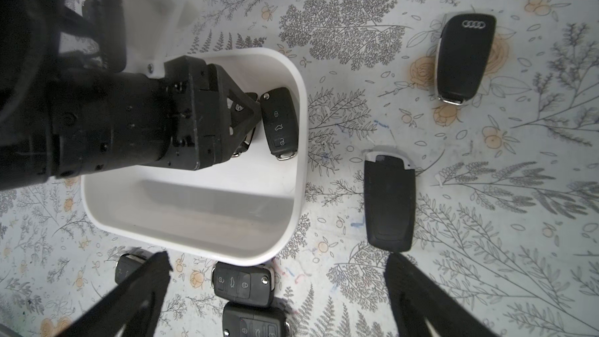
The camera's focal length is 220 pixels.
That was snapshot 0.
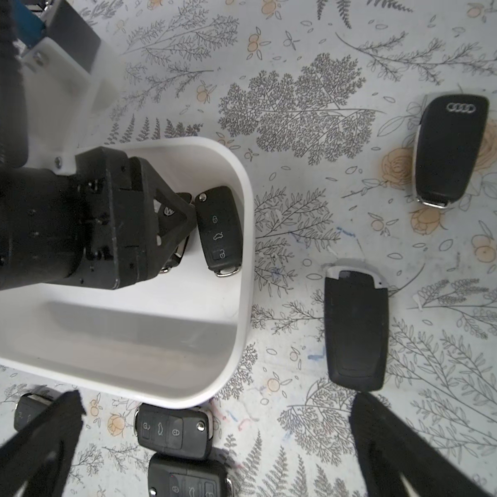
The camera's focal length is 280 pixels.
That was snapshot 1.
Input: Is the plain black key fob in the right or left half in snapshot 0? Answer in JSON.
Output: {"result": "right"}
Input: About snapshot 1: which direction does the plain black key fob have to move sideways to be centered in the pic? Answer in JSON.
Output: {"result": "left"}
